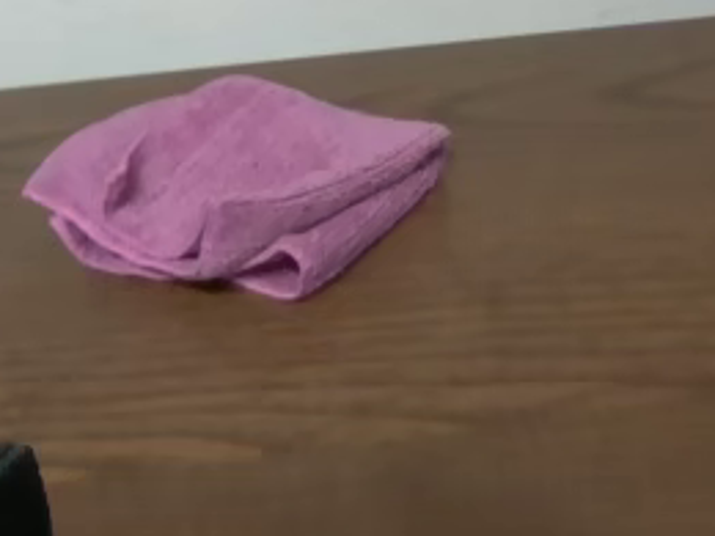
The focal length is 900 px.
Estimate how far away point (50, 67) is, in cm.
63.3
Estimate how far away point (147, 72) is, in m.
0.64
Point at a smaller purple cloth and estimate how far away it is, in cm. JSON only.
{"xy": [226, 210], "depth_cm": 38.5}
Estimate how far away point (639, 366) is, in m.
0.35
